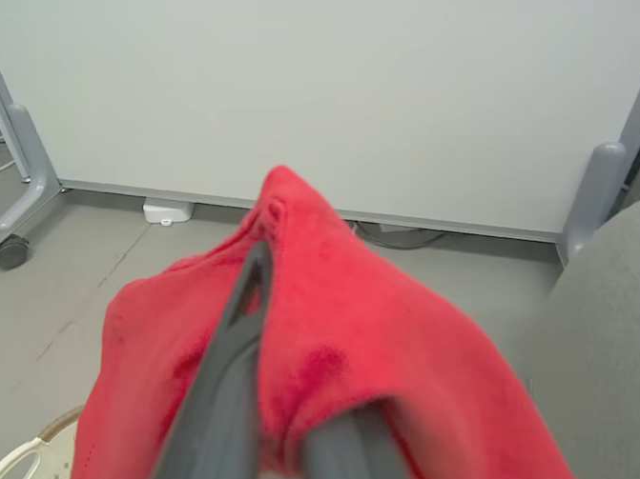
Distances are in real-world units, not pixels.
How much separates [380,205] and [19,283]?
25.16 inches

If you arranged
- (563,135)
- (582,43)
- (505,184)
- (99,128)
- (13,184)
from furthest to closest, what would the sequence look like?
1. (13,184)
2. (99,128)
3. (505,184)
4. (563,135)
5. (582,43)

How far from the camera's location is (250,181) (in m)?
0.792

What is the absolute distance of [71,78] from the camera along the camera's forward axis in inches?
28.71

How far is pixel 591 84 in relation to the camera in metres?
0.589

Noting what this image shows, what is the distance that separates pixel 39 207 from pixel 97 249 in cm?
14.8

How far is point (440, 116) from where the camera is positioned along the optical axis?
0.655 meters

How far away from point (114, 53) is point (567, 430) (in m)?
0.738

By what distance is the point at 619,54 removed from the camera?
1.843ft

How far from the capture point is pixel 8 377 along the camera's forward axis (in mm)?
636

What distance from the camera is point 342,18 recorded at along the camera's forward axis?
1.946 ft

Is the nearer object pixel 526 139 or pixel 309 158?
pixel 526 139

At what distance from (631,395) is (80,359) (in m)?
0.660

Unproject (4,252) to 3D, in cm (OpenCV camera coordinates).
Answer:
(-56.3, 2.4, 78.2)

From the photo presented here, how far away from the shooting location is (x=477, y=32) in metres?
0.576

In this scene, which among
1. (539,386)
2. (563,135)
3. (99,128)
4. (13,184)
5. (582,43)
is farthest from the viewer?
(13,184)

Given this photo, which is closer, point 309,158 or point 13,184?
point 309,158

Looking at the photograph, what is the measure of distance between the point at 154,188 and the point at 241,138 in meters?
0.226

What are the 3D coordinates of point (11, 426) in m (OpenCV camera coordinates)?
(-0.408, 0.248, 0.582)

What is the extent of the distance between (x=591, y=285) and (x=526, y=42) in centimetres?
32.8

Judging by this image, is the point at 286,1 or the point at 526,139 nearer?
the point at 286,1

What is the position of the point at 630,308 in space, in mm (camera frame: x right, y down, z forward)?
(218, 48, 341)

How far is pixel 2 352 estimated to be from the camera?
66.9cm
